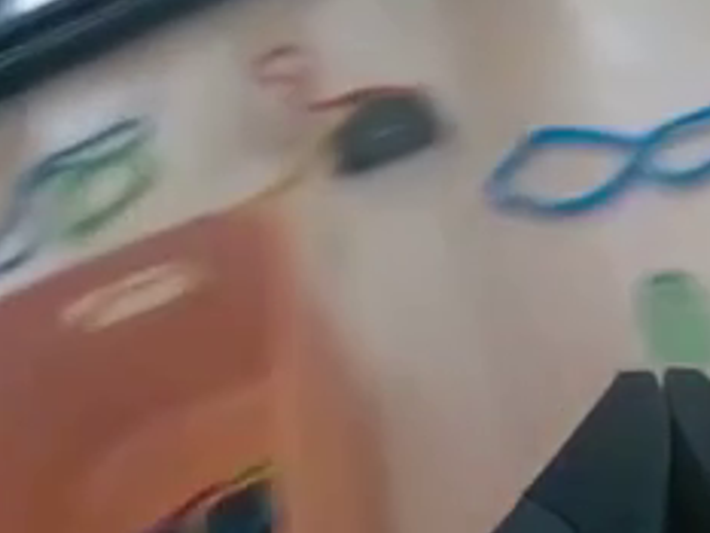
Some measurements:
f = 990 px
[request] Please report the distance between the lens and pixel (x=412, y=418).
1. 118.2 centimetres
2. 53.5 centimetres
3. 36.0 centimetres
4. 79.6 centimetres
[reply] 3. 36.0 centimetres
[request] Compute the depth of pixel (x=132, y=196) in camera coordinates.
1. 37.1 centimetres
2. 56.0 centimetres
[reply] 2. 56.0 centimetres
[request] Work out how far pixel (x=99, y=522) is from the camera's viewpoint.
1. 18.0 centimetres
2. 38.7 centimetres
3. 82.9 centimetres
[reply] 2. 38.7 centimetres
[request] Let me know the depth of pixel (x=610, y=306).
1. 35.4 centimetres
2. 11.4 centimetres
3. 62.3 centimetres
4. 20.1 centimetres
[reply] 1. 35.4 centimetres
